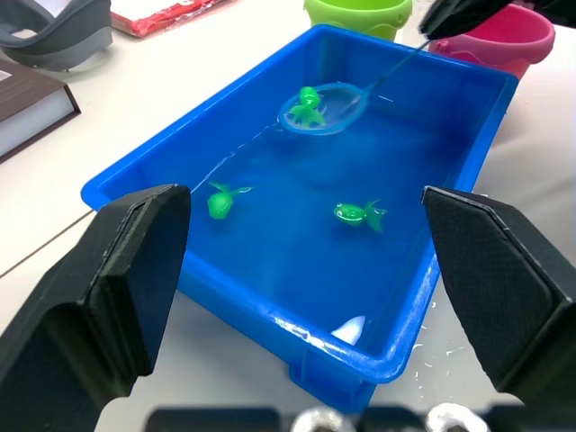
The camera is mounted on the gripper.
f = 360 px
- the camera and point 392,40 less than 20 cm apart? Yes or no?
- No.
- Give me the depth of point 17,95.
- 33.4 cm.
- What's nearer the camera in this picture, point 301,76 or point 263,224?
- Point 263,224.
